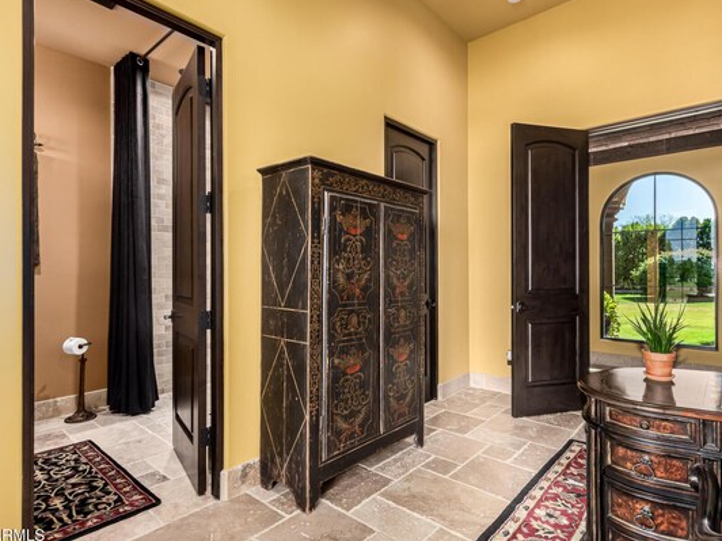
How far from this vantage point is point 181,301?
2769 mm

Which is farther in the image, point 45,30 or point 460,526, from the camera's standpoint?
point 45,30

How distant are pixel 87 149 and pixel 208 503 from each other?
11.5 feet

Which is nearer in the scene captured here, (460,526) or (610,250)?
(460,526)

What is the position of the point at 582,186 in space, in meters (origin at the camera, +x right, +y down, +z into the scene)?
(2.14, -0.81, 3.81)

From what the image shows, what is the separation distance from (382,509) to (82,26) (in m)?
4.29

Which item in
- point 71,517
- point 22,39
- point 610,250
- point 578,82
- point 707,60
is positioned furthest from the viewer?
point 610,250

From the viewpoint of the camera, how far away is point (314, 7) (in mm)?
2940

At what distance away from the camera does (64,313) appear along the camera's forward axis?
3.93 m

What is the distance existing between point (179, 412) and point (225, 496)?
27.6 inches

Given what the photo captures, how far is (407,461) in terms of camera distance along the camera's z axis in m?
2.80

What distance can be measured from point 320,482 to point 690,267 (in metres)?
6.76

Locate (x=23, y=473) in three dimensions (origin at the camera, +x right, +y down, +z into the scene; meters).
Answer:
(-1.39, 0.84, 1.77)

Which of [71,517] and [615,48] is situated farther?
[615,48]

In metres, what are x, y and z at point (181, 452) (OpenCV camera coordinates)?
(-1.20, 1.22, 2.81)

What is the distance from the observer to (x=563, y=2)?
392 centimetres

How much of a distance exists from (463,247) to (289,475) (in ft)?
9.92

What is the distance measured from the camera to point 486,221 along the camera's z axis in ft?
14.6

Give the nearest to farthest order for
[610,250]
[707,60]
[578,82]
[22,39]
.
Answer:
[22,39] → [707,60] → [578,82] → [610,250]

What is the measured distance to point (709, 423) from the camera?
1.41 meters

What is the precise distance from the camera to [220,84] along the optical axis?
243cm

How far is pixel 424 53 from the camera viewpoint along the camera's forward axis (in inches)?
157

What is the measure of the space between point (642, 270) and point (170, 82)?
7.44m
